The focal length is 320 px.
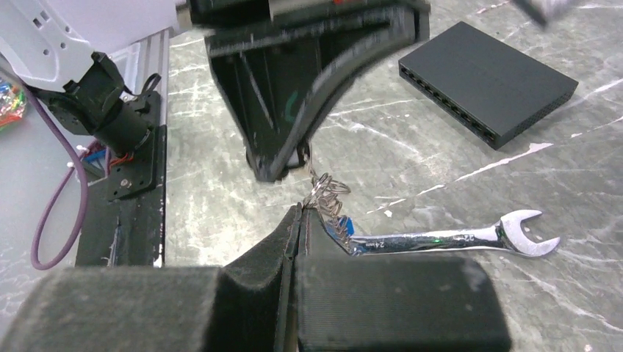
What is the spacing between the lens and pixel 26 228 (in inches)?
17.62

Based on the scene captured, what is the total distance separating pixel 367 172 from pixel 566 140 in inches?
7.81

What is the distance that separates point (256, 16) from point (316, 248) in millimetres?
107

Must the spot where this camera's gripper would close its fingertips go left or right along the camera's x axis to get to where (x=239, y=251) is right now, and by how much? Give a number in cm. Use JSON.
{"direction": "left", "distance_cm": 7.9}

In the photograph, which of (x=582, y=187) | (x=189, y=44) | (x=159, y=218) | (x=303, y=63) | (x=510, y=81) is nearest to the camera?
(x=303, y=63)

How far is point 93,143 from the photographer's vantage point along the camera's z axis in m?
0.502

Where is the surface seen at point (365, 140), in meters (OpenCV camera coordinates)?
(0.057, -0.040, 0.375)

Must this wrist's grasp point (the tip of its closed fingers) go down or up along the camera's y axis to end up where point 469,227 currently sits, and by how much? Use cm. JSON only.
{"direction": "down", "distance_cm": 3.1}

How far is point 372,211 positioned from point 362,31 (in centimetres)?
22.7

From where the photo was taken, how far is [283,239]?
101mm

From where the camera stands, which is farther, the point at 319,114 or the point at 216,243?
the point at 216,243

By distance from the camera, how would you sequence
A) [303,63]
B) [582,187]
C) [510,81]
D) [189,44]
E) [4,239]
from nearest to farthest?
[303,63], [582,187], [510,81], [4,239], [189,44]

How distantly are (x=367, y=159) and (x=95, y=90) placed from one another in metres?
0.330

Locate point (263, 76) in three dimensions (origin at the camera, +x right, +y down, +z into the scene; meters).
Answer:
(-0.027, -0.050, 0.161)

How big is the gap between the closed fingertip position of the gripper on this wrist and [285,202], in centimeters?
21.4

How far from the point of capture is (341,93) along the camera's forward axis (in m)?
0.165

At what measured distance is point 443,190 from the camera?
319 mm

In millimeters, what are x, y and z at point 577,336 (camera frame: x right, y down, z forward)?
(193, 121, 234)

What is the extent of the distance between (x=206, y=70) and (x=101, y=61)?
0.611 ft

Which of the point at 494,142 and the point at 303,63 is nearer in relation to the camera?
the point at 303,63

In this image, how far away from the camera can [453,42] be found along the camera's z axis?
385mm

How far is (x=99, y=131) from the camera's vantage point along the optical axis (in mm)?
414

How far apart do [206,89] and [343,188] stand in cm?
30.5

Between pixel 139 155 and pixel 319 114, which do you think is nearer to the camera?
pixel 319 114

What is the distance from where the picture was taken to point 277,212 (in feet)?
1.170

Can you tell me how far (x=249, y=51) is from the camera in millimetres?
150

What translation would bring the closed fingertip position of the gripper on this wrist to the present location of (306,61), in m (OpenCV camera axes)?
(0.001, -0.072, 0.001)
